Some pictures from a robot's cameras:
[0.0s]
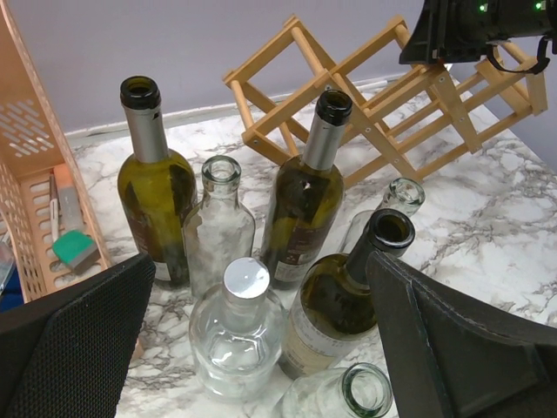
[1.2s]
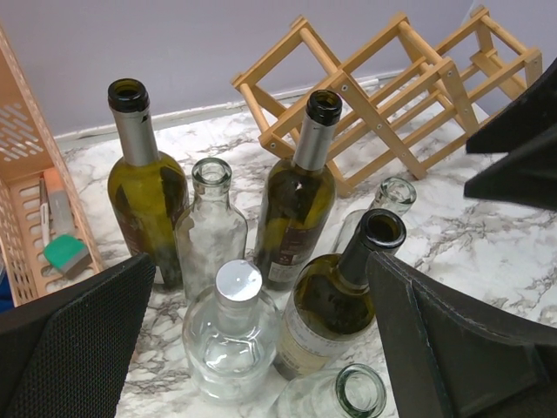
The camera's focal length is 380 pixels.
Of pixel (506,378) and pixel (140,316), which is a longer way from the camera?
Pixel (140,316)
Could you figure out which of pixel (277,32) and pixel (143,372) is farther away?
Pixel (277,32)
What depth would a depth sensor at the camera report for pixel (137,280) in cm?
About 13.2 cm
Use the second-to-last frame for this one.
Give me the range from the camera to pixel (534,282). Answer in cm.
About 57.4 cm
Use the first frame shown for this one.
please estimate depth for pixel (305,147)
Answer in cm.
About 33.9 cm
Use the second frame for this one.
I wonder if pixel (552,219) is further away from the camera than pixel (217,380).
Yes
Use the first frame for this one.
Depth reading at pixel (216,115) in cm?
About 70.0 cm
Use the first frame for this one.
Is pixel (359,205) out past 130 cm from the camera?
No
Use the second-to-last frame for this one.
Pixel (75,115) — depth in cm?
About 61.8 cm
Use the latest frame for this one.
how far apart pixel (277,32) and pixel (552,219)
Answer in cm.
About 58.5 cm
